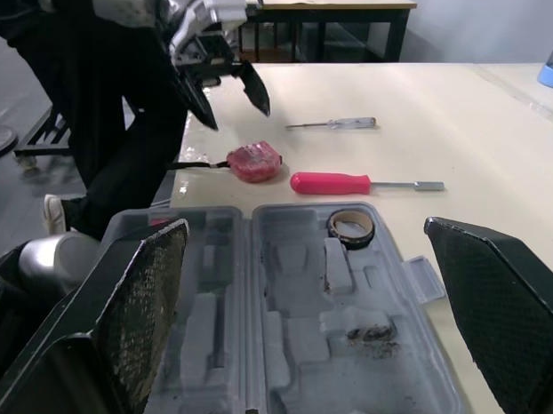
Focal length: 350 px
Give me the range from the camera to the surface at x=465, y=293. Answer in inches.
About 3.2in
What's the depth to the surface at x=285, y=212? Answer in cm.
About 33.0cm
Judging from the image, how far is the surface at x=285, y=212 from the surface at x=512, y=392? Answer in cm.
About 26.9cm
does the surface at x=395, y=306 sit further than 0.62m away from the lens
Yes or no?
No
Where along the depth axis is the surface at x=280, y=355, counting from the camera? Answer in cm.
About 22.1cm
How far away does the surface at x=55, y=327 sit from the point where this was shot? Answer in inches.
About 2.2in
